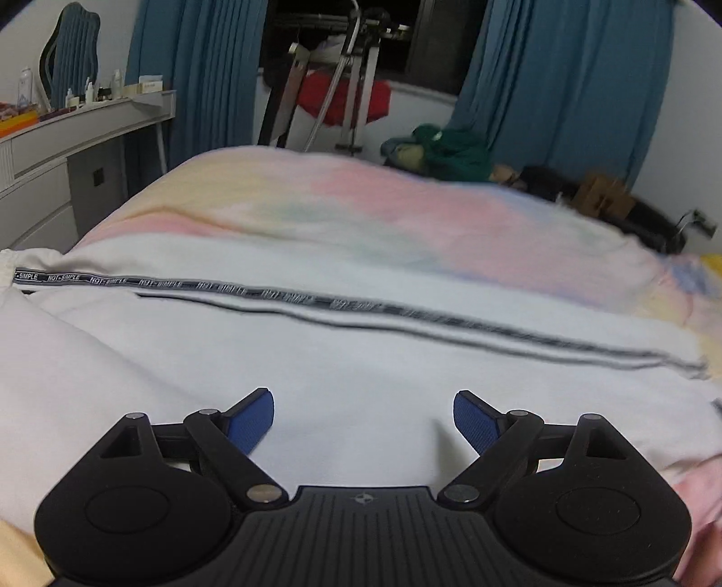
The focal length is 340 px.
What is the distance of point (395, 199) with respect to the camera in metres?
0.55

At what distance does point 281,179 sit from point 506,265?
39.1cm

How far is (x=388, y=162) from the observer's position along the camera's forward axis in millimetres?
1535

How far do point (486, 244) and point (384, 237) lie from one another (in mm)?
180

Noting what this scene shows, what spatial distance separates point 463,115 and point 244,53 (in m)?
1.22

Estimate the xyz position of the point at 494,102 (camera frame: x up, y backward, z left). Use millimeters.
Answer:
(1150, -1430, -707)

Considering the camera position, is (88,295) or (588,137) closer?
(88,295)

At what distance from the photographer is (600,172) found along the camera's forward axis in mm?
1534

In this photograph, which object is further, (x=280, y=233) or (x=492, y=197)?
(x=492, y=197)

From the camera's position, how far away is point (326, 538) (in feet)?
0.16

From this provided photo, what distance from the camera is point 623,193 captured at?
4.542ft

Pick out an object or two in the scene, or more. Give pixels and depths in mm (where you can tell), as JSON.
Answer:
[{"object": "pastel bedspread", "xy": [361, 203], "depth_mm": 514}, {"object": "drying rack", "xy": [367, 81], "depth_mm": 1016}, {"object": "white garment", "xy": [315, 361]}, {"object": "white desk", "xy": [67, 135]}]

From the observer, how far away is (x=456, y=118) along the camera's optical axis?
5.011ft

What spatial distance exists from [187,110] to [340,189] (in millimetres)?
1576

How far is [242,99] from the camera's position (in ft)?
4.68

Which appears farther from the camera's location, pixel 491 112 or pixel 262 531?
pixel 491 112

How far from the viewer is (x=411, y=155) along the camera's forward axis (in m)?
1.43

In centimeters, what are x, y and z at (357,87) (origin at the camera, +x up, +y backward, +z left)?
(92.2, -111.9, 2.2)
